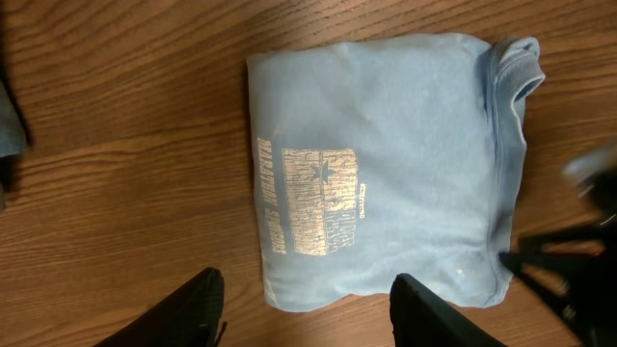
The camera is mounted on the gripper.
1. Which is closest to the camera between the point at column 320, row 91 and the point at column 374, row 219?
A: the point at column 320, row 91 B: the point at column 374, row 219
A
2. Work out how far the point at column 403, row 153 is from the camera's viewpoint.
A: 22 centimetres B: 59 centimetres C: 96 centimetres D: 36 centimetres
A
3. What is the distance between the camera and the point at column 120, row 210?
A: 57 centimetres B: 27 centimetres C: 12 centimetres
B
